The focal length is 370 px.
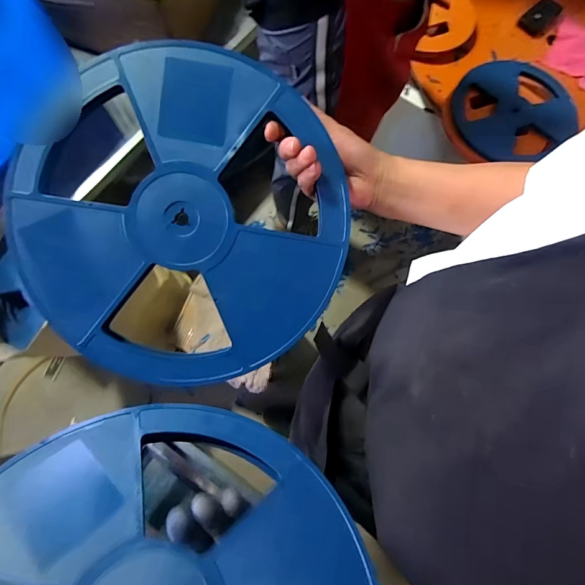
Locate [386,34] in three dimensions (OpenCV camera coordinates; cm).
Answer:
(16.6, -45.4, 64.8)

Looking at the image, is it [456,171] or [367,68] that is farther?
[367,68]

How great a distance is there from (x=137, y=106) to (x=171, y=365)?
10.00 inches

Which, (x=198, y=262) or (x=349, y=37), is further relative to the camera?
(x=349, y=37)

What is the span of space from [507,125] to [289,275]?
872mm

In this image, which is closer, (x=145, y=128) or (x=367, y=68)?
(x=145, y=128)

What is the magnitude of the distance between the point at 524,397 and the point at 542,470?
37 mm

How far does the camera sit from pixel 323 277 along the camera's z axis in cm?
37.5

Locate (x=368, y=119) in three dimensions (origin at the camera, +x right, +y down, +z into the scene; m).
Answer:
(0.166, -0.378, 0.803)

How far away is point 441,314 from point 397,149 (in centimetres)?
105.6

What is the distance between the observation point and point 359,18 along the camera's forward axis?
1.963 feet

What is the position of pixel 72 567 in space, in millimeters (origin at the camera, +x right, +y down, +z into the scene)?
(-153, 191, 254)

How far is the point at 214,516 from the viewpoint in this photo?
0.280 metres

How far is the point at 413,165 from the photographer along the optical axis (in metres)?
0.386

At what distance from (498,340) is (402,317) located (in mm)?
80

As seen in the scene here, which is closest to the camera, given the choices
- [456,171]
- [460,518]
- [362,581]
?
[460,518]

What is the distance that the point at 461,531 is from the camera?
0.210m

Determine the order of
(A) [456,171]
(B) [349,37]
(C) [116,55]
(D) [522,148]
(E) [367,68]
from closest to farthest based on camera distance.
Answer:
(C) [116,55] → (A) [456,171] → (B) [349,37] → (E) [367,68] → (D) [522,148]

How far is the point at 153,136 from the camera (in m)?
0.349

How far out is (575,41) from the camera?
100.3 cm

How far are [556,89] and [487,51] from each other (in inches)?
8.32

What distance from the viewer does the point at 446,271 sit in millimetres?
281

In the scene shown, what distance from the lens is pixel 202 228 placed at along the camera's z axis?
0.359m
